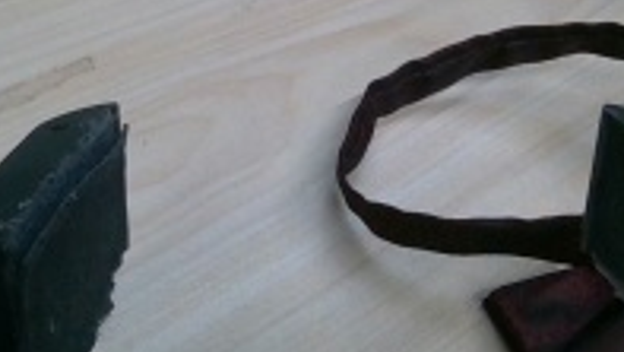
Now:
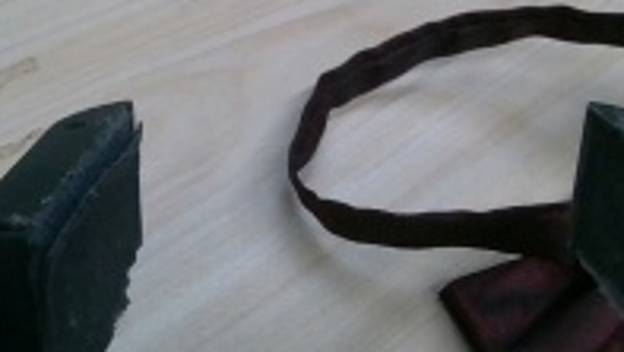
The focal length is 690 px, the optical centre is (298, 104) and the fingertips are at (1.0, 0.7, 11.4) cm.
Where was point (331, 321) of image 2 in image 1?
[374, 324]
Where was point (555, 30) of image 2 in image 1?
[603, 47]
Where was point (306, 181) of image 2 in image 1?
[354, 185]
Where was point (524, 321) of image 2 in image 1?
[568, 331]
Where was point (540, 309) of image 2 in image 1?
[585, 320]
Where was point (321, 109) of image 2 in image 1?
[369, 116]
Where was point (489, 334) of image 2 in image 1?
[533, 343]
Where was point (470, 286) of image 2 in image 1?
[514, 295]
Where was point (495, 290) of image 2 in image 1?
[540, 299]
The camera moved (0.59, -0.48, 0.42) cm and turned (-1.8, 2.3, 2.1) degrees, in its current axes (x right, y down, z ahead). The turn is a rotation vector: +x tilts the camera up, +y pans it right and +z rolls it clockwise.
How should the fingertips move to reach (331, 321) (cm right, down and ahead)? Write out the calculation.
Same point in image 1: (374, 324)
Lens distortion: small
Without the rotation = (374, 324) rotated by (1.8, -2.3, -2.1) degrees = (353, 297)
Shift in y = 297 - 321 = -24 px
Pixels from centre = 297 - 104 = 193 px
Depth = (focal length · move down - pixels from centre · move ahead) / shift = (690 · (-0.48) - 193 · 0.42) / (-24) = (-331.2 - 81.06) / (-24) = -412.26 / (-24) = 17.2 cm
Right of the camera = (x - centre x) · depth / focal length = (331 - 298) · 17.2 / 690 = 0.8 cm
Down from the camera = (y - centre y) · depth / focal length = (321 - 104) · 17.2 / 690 = 5.4 cm
From the fingertips = (right, down, depth) - fingertips = (0.8, 5.4, 17.2) - (1.0, 0.7, 11.4) = (-0.2, 4.7, 5.8) cm
Between the fingers? no
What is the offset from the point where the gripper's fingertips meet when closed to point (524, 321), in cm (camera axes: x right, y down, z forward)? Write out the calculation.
Same point in image 1: (568, 331)
Lens distortion: small
Without the rotation = (568, 331) rotated by (1.8, -2.3, -2.1) degrees = (542, 295)
Shift in y = 295 - 321 = -26 px
Pixels from centre = 295 - 104 = 191 px
Depth = (focal length · move down - pixels from centre · move ahead) / shift = (690 · (-0.48) - 191 · 0.42) / (-26) = (-331.2 - 80.22) / (-26) = -411.42 / (-26) = 15.8 cm
Right of the camera = (x - centre x) · depth / focal length = (524 - 298) · 15.8 / 690 = 5.2 cm
Down from the camera = (y - centre y) · depth / focal length = (321 - 104) · 15.8 / 690 = 5.0 cm
From the fingertips = (right, down, depth) - fingertips = (5.2, 5.0, 15.8) - (1.0, 0.7, 11.4) = (4.2, 4.3, 4.4) cm
Between the fingers? no
